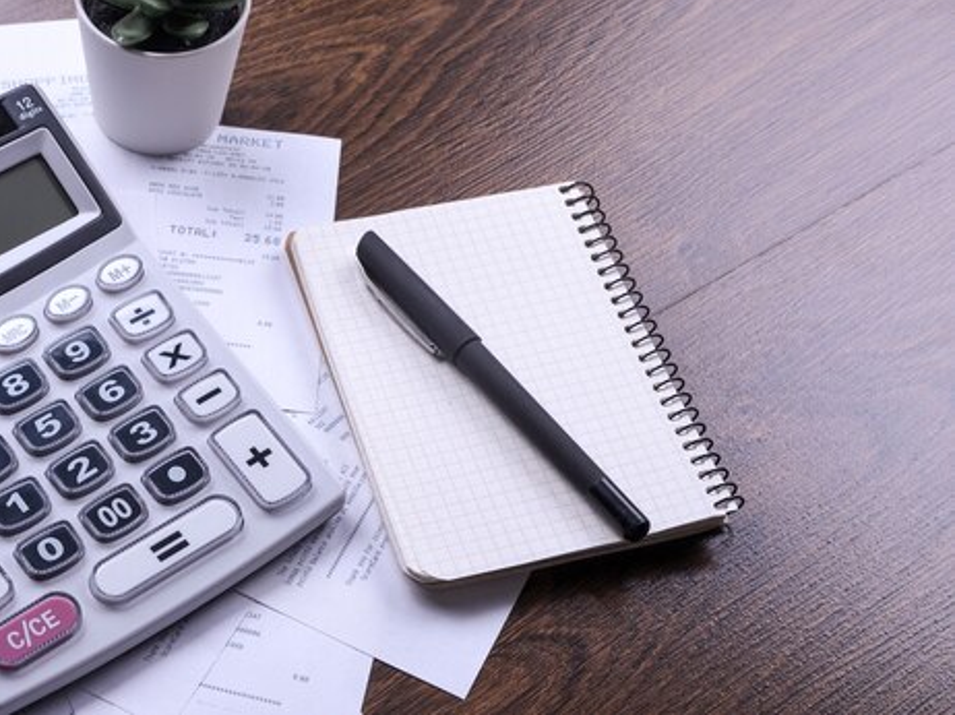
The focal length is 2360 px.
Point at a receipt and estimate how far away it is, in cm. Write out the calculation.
Position in the image: (203, 207)
Endpoints: (21, 25), (319, 368)
Apparent size = sqrt((319 - 21)^2 + (368 - 25)^2) = 454 px
Real size ≈ 16.8 cm
Depth = focal length * real size / apparent size = 2360 * 16.8 / 454 = 87.3 cm
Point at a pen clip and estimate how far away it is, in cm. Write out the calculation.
Position in the image: (402, 317)
Endpoints: (362, 269), (441, 358)
Apparent size = sqrt((441 - 362)^2 + (358 - 269)^2) = 119 px
Real size ≈ 4.2 cm
Depth = focal length * real size / apparent size = 2360 * 4.2 / 119 = 83.3 cm
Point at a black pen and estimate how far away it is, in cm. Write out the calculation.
Position in the image: (486, 377)
Endpoints: (358, 240), (643, 534)
Apparent size = sqrt((643 - 358)^2 + (534 - 240)^2) = 409 px
Real size ≈ 14.3 cm
Depth = focal length * real size / apparent size = 2360 * 14.3 / 409 = 82.5 cm
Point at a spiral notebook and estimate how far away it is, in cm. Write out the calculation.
Position in the image: (557, 358)
Endpoints: (354, 222), (660, 540)
Apparent size = sqrt((660 - 354)^2 + (540 - 222)^2) = 441 px
Real size ≈ 15.5 cm
Depth = focal length * real size / apparent size = 2360 * 15.5 / 441 = 82.9 cm
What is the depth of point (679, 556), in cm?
81.1
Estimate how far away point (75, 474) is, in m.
0.776
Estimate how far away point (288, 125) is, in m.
0.890
